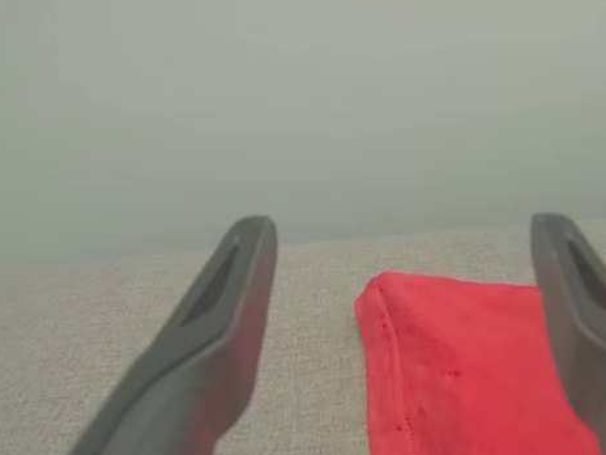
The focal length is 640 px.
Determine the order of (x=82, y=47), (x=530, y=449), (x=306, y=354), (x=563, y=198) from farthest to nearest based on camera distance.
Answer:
(x=563, y=198) → (x=82, y=47) → (x=306, y=354) → (x=530, y=449)

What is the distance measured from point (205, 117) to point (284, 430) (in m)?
0.433

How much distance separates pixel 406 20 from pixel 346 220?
22.5cm

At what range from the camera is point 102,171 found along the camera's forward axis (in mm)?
684

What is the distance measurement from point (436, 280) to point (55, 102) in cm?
47.0

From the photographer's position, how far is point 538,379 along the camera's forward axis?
25.6 centimetres

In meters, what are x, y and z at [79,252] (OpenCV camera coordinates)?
(-0.234, 0.026, 0.728)

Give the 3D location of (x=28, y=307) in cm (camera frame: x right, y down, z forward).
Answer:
(-15.7, 4.6, 40.2)

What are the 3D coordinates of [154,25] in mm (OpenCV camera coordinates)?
(-135, -186, 610)

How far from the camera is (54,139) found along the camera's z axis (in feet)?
2.192

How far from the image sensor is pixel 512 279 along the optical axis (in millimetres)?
346

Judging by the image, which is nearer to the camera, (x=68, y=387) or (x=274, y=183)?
(x=68, y=387)

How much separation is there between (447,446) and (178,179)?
0.500m

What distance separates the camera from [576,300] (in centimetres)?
8.0

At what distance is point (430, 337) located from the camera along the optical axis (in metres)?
0.284

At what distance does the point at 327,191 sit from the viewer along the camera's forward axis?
0.688 m

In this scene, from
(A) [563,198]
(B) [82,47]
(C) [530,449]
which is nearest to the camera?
(C) [530,449]

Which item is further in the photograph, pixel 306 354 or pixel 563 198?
pixel 563 198

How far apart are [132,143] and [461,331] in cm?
47.1

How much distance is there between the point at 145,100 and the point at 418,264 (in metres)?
0.375

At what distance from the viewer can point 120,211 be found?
706mm

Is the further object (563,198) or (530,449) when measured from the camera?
(563,198)

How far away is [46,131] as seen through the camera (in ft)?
2.178
